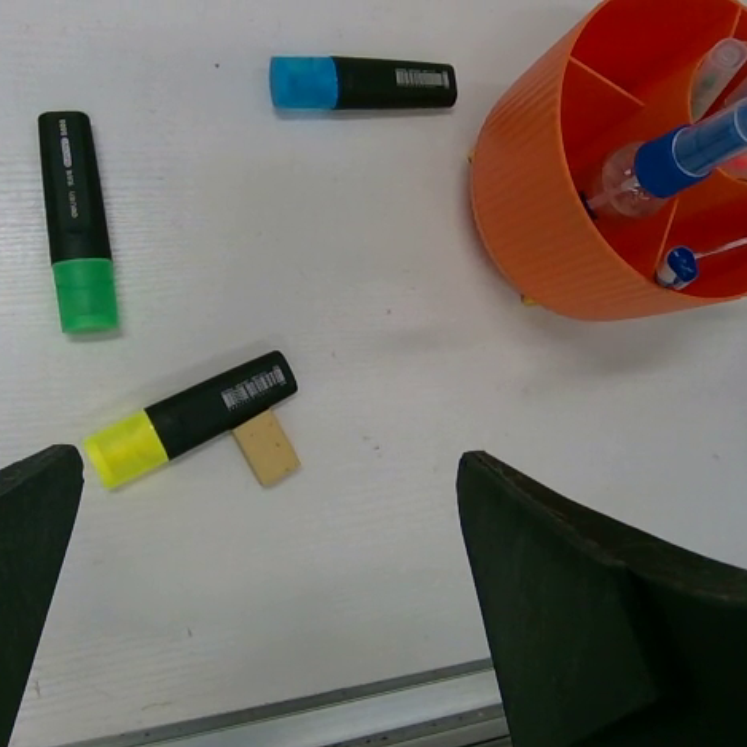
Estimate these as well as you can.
Q1. What is the length of the green-capped highlighter at x=77, y=220 at its widest or tallest, whichever is longer? Roughly is fine.
A1. about 10 centimetres

Q2. Does the blue-capped highlighter at x=328, y=83 fit in 1.4 centimetres of space side to side? Return a boolean.
A2. false

Q3. 3.8 centimetres of clearance, enough for the green-capped highlighter at x=77, y=220? Return a boolean.
A3. true

Q4. what's the real distance the orange tub at x=583, y=104 to the green-capped highlighter at x=77, y=220
Roughly is fine.
A4. about 23 centimetres

